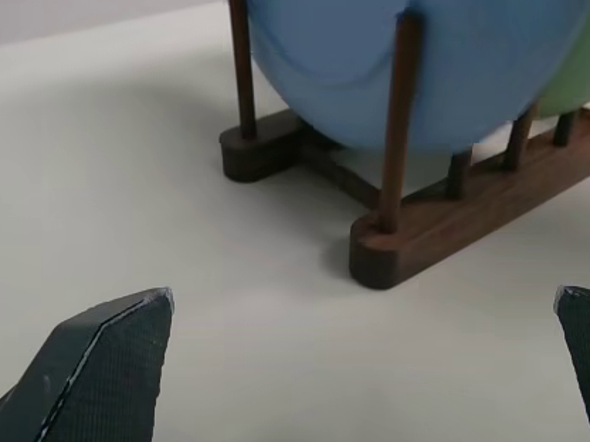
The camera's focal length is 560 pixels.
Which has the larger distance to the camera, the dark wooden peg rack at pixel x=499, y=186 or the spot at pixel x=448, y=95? Farther: the dark wooden peg rack at pixel x=499, y=186
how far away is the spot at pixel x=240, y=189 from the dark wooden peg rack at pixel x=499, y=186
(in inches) The distance is about 4.5 in.
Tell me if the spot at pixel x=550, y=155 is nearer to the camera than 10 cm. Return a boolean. false
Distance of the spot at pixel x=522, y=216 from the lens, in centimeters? I'd estimate 24.7 cm.
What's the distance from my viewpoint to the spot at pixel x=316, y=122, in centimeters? I'd estimate 23.7 cm.
